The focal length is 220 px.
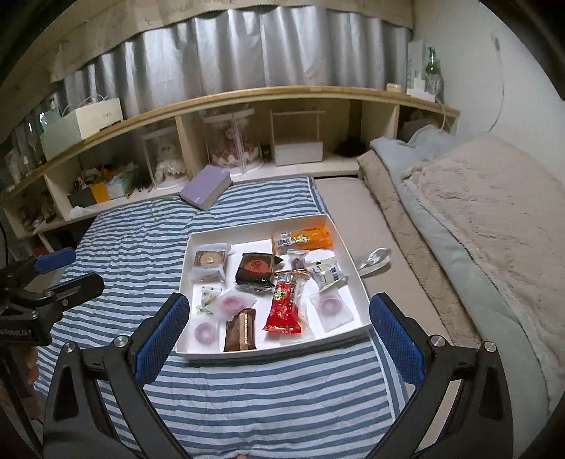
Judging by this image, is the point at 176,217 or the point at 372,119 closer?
the point at 176,217

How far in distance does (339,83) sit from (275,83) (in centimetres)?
27.2

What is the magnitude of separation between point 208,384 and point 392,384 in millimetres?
282

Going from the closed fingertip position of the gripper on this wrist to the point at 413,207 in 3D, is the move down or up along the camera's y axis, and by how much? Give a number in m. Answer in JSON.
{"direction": "up", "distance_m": 0.094}

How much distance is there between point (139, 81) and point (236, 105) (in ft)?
1.626

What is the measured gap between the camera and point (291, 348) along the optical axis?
280mm

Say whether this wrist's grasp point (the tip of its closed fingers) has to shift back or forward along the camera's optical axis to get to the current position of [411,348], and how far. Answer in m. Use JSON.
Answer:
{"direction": "back", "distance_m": 0.066}

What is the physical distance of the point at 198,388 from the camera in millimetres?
252

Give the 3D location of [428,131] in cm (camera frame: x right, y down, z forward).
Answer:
(52.2, -34.9, 56.0)

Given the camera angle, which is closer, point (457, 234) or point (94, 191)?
point (457, 234)

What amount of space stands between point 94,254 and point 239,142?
0.558m

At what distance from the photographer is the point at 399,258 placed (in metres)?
0.441

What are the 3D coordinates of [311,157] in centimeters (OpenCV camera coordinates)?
(11.6, -25.9, 72.2)

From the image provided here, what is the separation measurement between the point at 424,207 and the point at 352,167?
34.3 centimetres

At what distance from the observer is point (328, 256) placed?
44.5 cm

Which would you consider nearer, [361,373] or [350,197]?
[361,373]

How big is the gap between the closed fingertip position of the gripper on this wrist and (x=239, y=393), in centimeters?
23.8

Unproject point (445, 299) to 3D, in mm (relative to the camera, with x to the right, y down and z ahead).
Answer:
(329, 132, 319)

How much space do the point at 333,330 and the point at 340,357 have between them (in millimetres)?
51

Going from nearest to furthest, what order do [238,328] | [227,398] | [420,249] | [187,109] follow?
1. [227,398]
2. [238,328]
3. [420,249]
4. [187,109]

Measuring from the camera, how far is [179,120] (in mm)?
514

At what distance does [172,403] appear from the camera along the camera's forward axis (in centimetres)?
22.5

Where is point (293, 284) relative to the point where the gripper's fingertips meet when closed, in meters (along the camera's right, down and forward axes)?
(0.026, 0.054, 0.238)

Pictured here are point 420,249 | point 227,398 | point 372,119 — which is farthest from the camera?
point 372,119

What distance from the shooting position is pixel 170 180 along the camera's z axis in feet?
2.238

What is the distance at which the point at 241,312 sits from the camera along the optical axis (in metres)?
0.352

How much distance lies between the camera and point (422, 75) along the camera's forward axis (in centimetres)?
52.2
